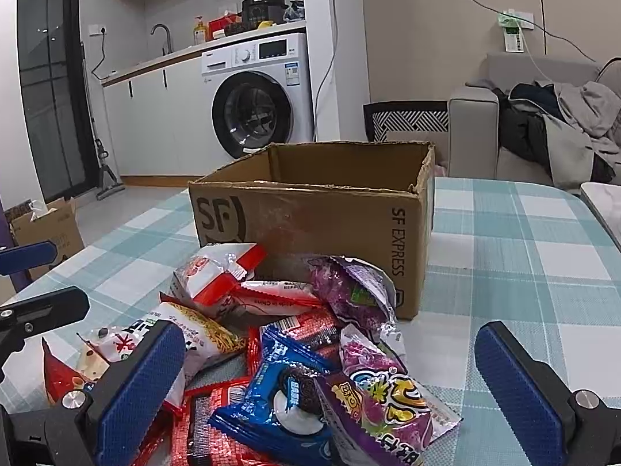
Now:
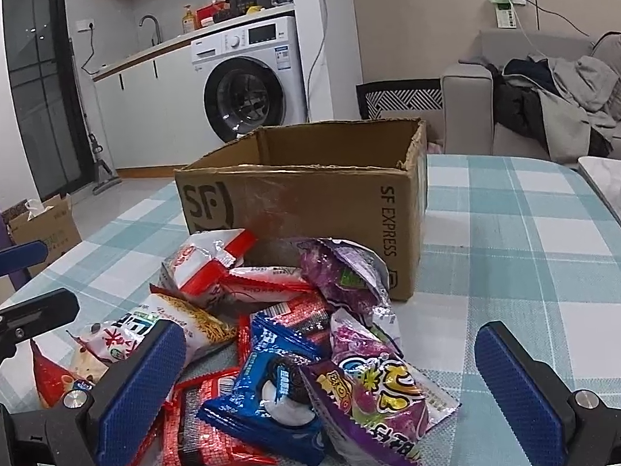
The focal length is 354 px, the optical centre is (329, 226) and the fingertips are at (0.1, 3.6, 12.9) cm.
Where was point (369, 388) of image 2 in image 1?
[378, 400]
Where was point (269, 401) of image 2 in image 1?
[280, 410]
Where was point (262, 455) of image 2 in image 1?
[270, 463]
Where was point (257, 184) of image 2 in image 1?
[271, 200]
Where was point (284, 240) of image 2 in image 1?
[295, 256]
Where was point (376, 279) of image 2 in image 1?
[385, 297]
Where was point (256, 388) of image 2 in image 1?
[268, 397]
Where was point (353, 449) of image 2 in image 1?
[361, 457]
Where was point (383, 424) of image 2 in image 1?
[390, 434]
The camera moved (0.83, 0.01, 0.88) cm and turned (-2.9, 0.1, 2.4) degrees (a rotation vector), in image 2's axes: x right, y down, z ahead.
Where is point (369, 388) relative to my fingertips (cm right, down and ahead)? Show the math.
Same point in image 1: (378, 400)
Lens distortion: too large to triangulate
Depth ≈ 16.0 cm
Right of the camera ≈ 2.0 cm
Down from the camera ≈ 8.0 cm
From the fingertips = (right, down, depth) - fingertips = (2.0, 8.0, 16.0) - (0.1, 3.6, 12.9) = (1.9, 4.4, 3.1) cm
If I closed now, would that point be between the fingertips? no
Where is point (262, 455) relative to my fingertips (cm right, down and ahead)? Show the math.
Same point in image 1: (270, 463)
Lens distortion: too large to triangulate
Depth ≈ 15.5 cm
Right of the camera ≈ -3.5 cm
Down from the camera ≈ 12.1 cm
From the fingertips = (right, down, depth) - fingertips = (-3.5, 12.1, 15.5) - (0.1, 3.6, 12.9) = (-3.6, 8.5, 2.6) cm
If I closed now, would that point be between the fingertips? no
